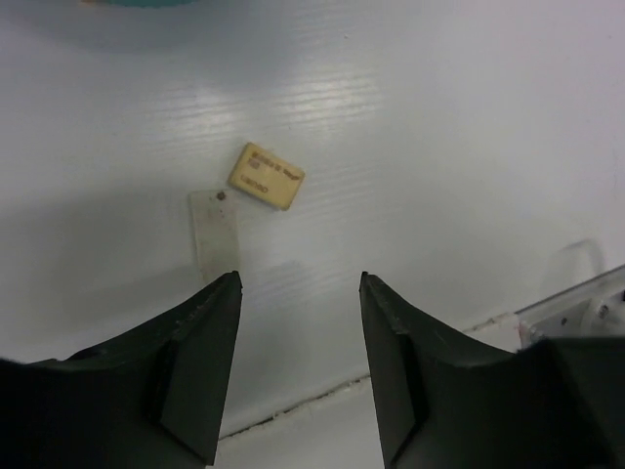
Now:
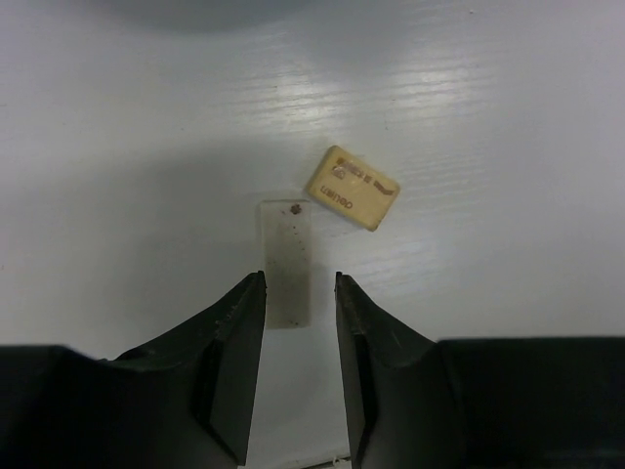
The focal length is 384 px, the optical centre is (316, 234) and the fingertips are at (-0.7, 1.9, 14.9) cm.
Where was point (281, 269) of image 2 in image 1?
[212, 248]
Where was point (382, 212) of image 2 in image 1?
[292, 194]
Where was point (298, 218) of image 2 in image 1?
[223, 203]
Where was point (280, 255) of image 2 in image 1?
[211, 236]
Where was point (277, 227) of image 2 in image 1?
[207, 212]
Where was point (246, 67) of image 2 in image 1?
[168, 81]
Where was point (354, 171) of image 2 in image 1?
[266, 162]
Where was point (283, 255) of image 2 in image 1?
[214, 236]
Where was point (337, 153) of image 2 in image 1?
[251, 148]
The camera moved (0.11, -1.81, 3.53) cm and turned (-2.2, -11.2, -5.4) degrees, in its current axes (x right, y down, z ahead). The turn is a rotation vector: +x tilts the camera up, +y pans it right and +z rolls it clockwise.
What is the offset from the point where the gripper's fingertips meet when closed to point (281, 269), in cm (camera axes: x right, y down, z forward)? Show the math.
Same point in image 1: (212, 248)
Lens distortion: small
Corrected for the turn = (212, 248) rotated by (2.2, 11.2, 5.4) degrees = (289, 227)
Parallax in y = 227 - 269 = -42 px
Pixels from centre = 227 - 234 = -7 px
Depth = (focal length * move down - pixels from centre * move ahead) / parallax = (384 * (-1.81) - (-7) * 3.53) / (-42) = (-695.04 - (-24.71)) / (-42) = -670.33 / (-42) = 16.0 cm
Right of the camera = (x - centre x) * depth / focal length = (281 - 316) * 16.0 / 384 = -1.5 cm
Down from the camera = (y - centre y) * depth / focal length = (269 - 234) * 16.0 / 384 = 1.5 cm
From the fingertips = (right, down, depth) - fingertips = (-1.5, 1.5, 16.0) - (-0.7, 1.9, 14.9) = (-0.8, -0.4, 1.1) cm
Would the fingertips close on that exact spot? maybe
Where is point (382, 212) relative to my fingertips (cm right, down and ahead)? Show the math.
Same point in image 1: (292, 194)
Lens distortion: small
Corrected for the turn = (292, 194) rotated by (2.2, 11.2, 5.4) degrees = (372, 180)
Parallax in y = 180 - 212 = -32 px
Pixels from centre = 180 - 234 = -54 px
Depth = (focal length * move down - pixels from centre * move ahead) / parallax = (384 * (-1.81) - (-54) * 3.53) / (-32) = (-695.04 - (-190.62)) / (-32) = -504.42 / (-32) = 15.8 cm
Right of the camera = (x - centre x) * depth / focal length = (382 - 316) * 15.8 / 384 = 2.7 cm
Down from the camera = (y - centre y) * depth / focal length = (212 - 234) * 15.8 / 384 = -0.9 cm
From the fingertips = (right, down, depth) - fingertips = (2.7, -0.9, 15.8) - (-0.7, 1.9, 14.9) = (3.4, -2.8, 0.9) cm
Would the fingertips close on that exact spot? no
